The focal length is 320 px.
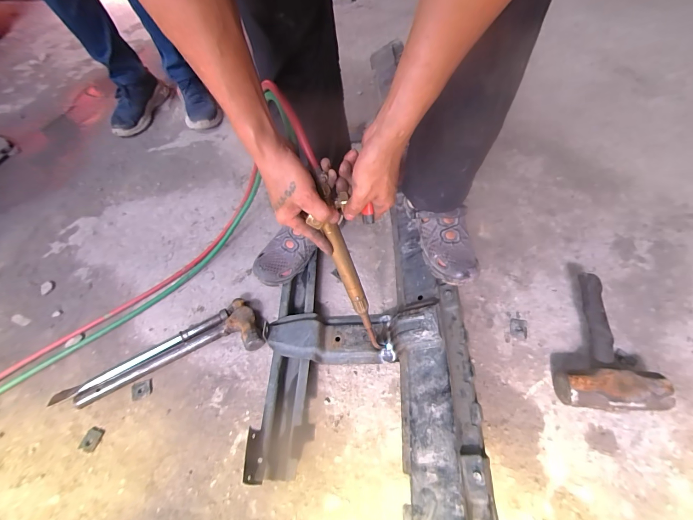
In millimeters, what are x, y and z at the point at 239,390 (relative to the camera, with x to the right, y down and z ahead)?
(-207, 252, 622)

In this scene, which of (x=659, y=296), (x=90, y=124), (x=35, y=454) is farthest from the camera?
(x=90, y=124)

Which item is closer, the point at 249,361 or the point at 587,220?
the point at 249,361

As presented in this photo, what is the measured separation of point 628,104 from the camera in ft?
3.263

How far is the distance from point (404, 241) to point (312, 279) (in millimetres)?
220

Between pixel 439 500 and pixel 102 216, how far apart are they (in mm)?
1016

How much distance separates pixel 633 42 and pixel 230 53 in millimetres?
1550

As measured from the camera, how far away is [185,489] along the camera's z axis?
1.781 feet

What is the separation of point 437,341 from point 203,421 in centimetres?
45.1

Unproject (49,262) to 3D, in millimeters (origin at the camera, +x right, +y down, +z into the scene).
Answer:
(-748, 6, 815)

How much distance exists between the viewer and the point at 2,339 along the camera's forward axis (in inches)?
27.79

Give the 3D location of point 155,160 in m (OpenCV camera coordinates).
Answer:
(-0.609, -0.316, 1.027)

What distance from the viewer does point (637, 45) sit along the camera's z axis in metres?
1.169

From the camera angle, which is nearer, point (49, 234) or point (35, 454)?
point (35, 454)

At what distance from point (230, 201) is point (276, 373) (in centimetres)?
51.7

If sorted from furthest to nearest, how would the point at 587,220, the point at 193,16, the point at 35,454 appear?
the point at 587,220, the point at 35,454, the point at 193,16

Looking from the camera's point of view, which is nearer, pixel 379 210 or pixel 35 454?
pixel 379 210

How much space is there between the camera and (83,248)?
2.709 feet

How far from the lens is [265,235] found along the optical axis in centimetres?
83.6

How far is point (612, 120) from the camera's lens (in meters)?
0.935

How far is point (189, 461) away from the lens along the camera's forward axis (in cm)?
56.4

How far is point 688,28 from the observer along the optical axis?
1.201m

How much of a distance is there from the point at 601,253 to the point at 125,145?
140.9 cm
